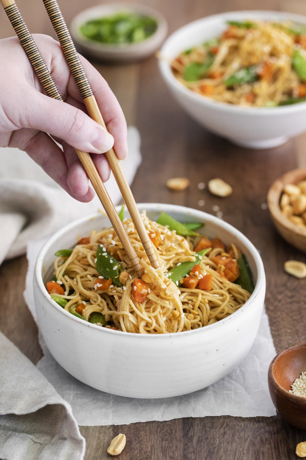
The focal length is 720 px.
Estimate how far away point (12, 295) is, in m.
0.506
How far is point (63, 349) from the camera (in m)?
0.411
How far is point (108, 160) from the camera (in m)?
0.416
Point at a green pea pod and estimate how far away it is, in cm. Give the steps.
Pixel: (185, 267)
Edges: (171, 278), (210, 247)
Apparent size = sqrt((210 - 171)^2 + (278 - 247)^2) = 50 px
True size ≈ 3.1 cm
Distance from the camera = focal length * true size / apparent size = 720 * 3.1 / 50 = 44.6 cm
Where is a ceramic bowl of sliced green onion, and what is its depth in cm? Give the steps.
Pixel: (118, 32)
Edges: (70, 32), (167, 30)
Apparent size = sqrt((167 - 70)^2 + (32 - 30)^2) = 97 px
True size ≈ 10.9 cm
Distance from the camera = focal length * true size / apparent size = 720 * 10.9 / 97 = 80.9 cm
